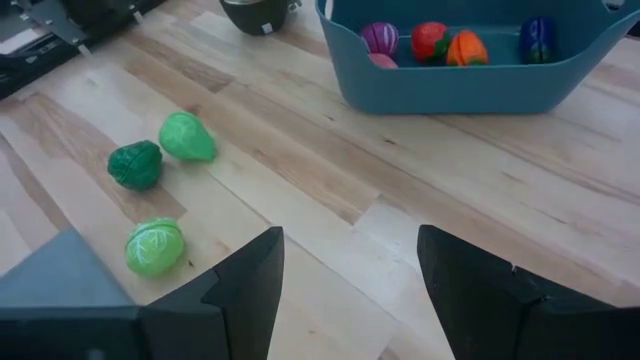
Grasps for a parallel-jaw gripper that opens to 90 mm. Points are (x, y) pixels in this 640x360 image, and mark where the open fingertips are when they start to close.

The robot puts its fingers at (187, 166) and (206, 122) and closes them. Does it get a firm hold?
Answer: Yes

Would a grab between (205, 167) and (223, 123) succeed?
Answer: No

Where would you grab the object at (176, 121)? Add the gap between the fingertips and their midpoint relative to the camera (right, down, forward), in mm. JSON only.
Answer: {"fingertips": [[181, 172], [202, 117]], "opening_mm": 81, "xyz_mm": [-145, -44, 367]}

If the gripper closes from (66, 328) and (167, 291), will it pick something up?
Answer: No

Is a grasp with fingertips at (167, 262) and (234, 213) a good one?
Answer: No

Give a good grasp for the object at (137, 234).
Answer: [[134, 287], [192, 219]]

